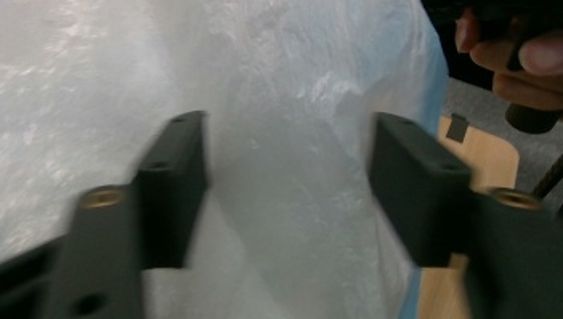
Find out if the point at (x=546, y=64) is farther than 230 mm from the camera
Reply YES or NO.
NO.
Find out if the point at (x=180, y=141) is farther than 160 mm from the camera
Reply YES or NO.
NO.
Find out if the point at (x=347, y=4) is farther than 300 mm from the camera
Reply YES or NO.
NO.
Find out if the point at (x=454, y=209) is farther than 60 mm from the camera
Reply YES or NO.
YES.
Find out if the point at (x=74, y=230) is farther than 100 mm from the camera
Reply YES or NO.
NO.
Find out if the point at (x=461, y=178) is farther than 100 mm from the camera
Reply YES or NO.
NO.
